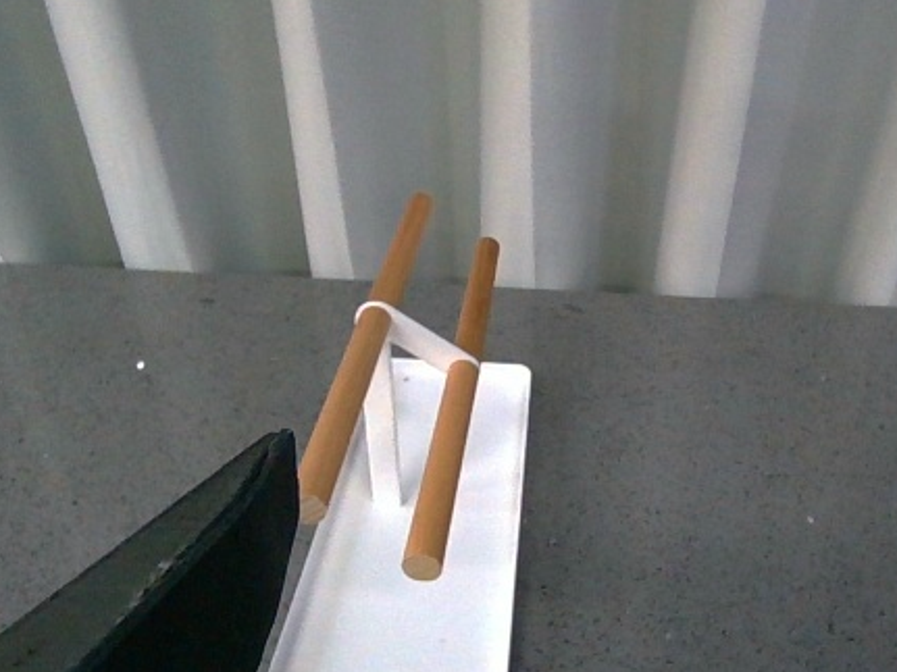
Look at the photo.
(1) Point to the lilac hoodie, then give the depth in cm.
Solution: Not in frame.
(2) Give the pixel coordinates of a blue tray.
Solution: Not found.
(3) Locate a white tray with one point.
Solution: (411, 616)
